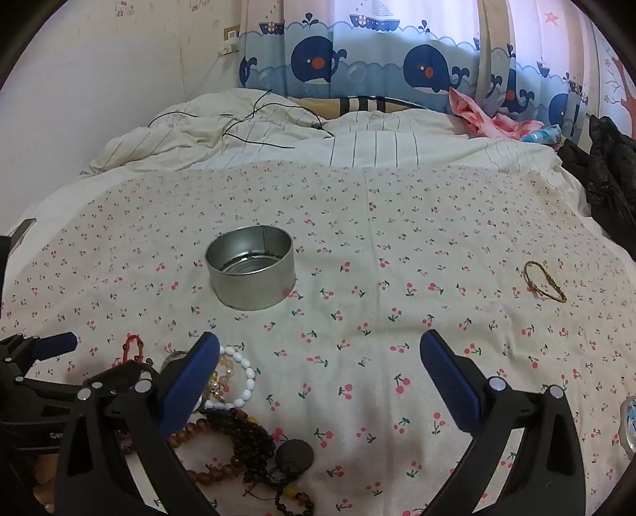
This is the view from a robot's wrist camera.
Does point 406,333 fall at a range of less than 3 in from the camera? no
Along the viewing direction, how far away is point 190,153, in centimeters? 64.3 cm
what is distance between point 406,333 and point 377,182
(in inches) 12.1 in
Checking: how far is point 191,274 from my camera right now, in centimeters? 27.9 cm
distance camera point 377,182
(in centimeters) 42.5 cm
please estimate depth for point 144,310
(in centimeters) 24.7 cm
